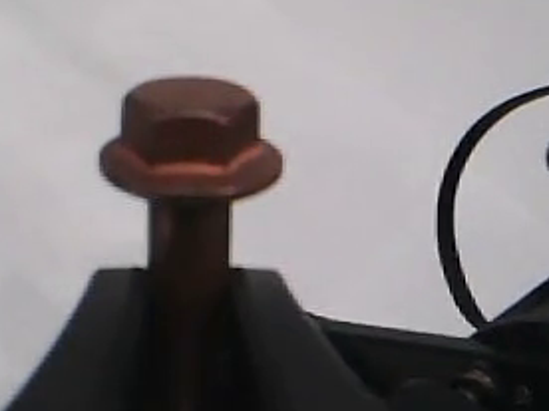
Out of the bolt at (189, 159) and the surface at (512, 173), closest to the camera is the bolt at (189, 159).
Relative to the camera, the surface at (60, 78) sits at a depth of 55.6 centimeters.
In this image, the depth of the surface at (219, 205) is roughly 10.8 centimeters.
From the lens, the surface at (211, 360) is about 11.1 centimeters away.
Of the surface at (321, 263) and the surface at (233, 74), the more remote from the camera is the surface at (233, 74).
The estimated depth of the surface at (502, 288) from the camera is 65.9 centimeters.
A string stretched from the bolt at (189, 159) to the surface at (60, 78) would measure 47.0 centimeters.
